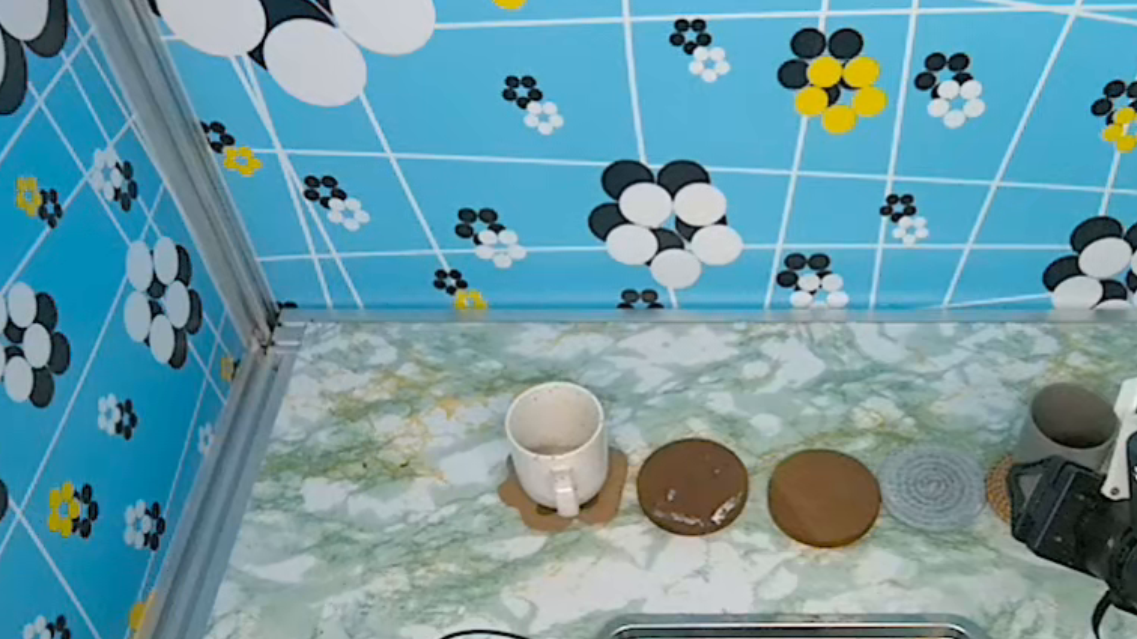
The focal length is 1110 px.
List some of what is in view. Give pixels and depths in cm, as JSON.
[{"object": "grey silicone round coaster", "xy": [930, 487], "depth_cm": 107.6}]
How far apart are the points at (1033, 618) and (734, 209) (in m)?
0.51
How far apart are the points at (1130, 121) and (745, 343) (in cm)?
44.7
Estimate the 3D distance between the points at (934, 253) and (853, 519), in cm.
33.8
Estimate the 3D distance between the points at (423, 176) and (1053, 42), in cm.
63.0
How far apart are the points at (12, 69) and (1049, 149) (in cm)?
91.1
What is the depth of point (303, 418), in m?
1.14
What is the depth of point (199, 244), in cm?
114.7
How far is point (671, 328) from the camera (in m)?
1.23
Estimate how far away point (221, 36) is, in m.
1.00
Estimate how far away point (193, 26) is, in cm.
98.2
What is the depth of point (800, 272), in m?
1.23
